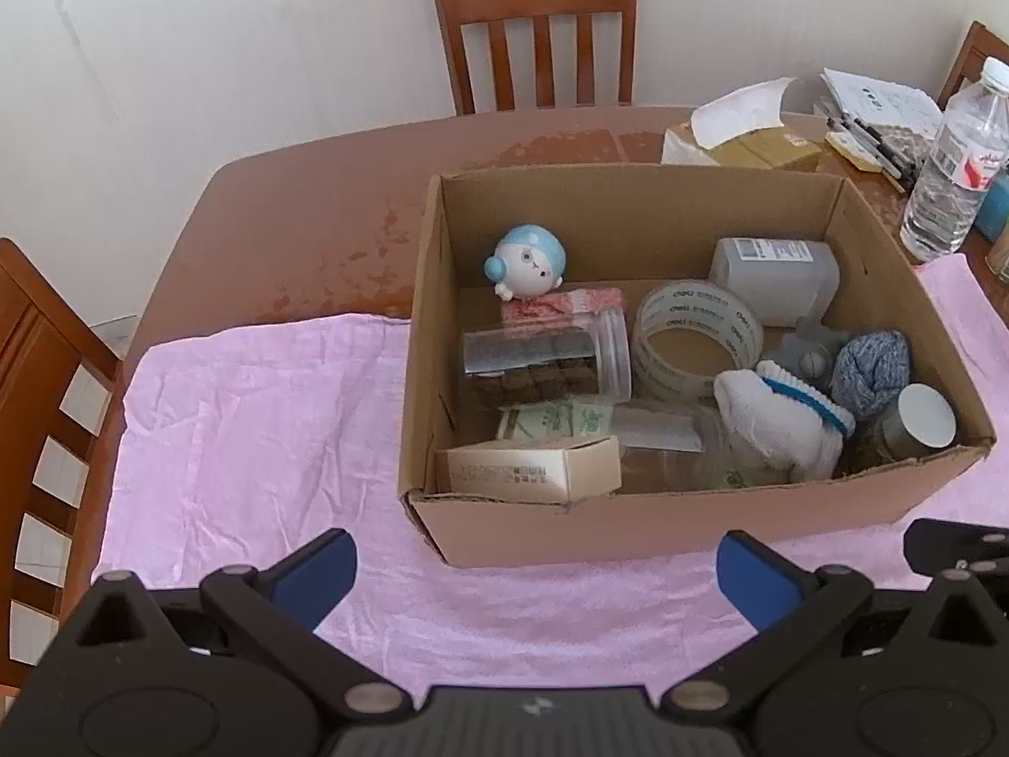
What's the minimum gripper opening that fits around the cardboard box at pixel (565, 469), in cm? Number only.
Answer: 2.5
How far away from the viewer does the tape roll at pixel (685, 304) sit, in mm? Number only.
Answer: 364
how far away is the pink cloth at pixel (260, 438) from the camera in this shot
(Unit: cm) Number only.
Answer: 34.5
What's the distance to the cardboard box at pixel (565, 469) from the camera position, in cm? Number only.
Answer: 21.4
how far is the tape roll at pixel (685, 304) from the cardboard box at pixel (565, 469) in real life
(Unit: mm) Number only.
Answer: 197
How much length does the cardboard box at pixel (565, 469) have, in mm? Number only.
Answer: 79
